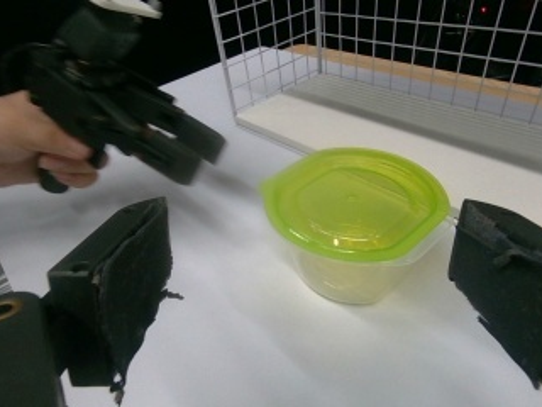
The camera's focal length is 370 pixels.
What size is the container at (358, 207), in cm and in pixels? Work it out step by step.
Real span ~ 10.8 cm
Opposite edges: (292, 255), (433, 179)
Span in pixels = sqrt((433 - 292)**2 + (255 - 179)**2) = 160 px
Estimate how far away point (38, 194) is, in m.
0.376
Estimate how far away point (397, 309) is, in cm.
22.8
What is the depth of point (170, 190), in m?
0.355
